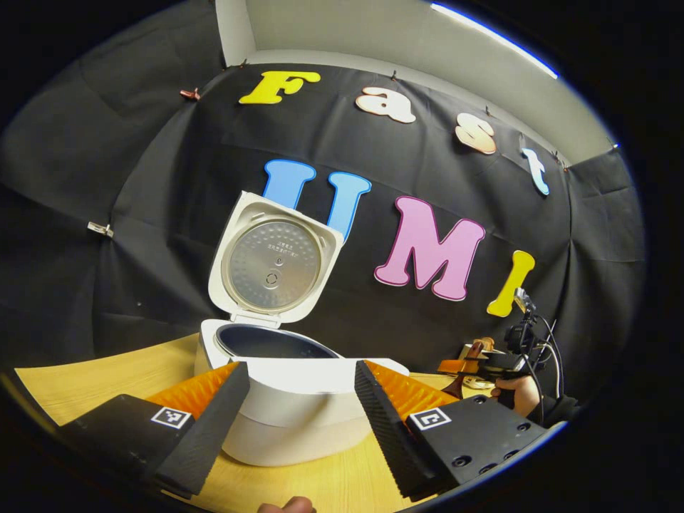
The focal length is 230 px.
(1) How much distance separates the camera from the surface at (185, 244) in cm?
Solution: about 60.6cm
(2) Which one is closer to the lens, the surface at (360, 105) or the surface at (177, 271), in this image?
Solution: the surface at (177, 271)
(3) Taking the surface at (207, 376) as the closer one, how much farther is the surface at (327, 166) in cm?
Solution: about 55.8cm
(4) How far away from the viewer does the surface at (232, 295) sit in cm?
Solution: about 35.5cm
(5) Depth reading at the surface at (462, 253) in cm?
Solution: about 68.4cm
